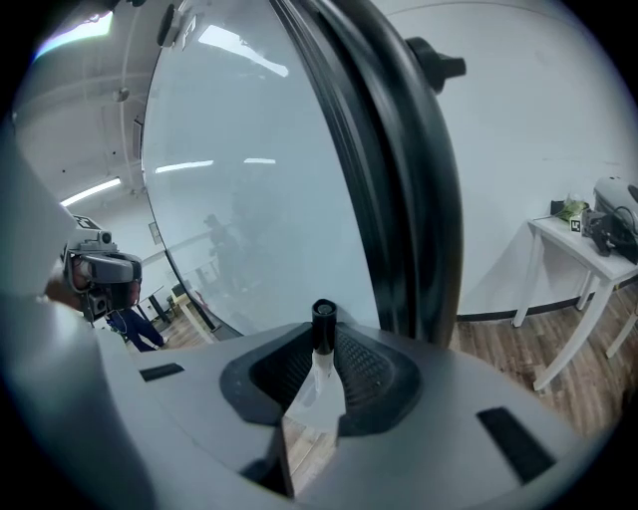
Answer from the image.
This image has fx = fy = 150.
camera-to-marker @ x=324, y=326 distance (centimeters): 10
